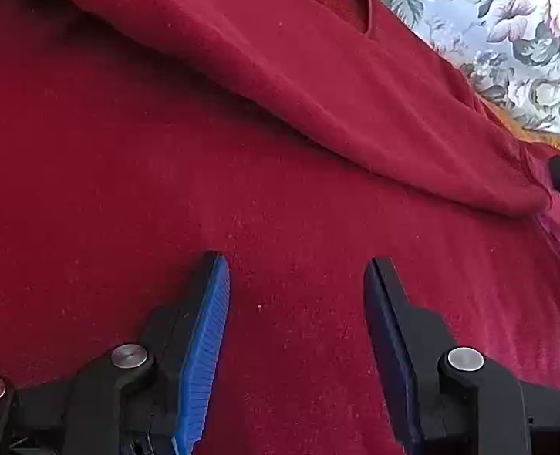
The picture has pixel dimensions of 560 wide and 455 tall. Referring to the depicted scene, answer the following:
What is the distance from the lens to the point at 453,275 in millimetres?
199

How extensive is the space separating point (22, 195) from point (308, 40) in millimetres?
147

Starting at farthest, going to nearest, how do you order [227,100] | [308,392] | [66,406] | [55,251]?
[227,100], [308,392], [55,251], [66,406]

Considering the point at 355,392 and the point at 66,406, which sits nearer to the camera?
the point at 66,406

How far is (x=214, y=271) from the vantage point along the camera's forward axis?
10.8 cm

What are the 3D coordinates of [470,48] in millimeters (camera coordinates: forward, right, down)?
(423, 191, -174)

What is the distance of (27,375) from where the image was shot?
0.263 feet

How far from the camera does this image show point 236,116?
0.508ft

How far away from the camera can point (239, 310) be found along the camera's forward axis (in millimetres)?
121

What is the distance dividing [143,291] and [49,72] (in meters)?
0.064

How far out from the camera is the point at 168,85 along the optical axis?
0.461 ft

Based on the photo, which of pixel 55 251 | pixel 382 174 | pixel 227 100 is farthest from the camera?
pixel 382 174

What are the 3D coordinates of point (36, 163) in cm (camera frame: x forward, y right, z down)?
(10.1, -5.7, -1.3)

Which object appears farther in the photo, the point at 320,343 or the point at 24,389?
the point at 320,343

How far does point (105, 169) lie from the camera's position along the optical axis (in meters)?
0.113

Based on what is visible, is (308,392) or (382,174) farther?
(382,174)

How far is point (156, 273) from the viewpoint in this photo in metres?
0.110

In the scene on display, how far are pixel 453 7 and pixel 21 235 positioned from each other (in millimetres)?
415

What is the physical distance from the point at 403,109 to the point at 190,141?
0.126 m

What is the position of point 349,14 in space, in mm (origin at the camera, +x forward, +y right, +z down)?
(303, 48, -146)

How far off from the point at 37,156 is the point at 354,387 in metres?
0.104

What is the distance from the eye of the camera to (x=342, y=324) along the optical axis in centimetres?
14.0

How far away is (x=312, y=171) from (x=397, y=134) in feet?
0.204
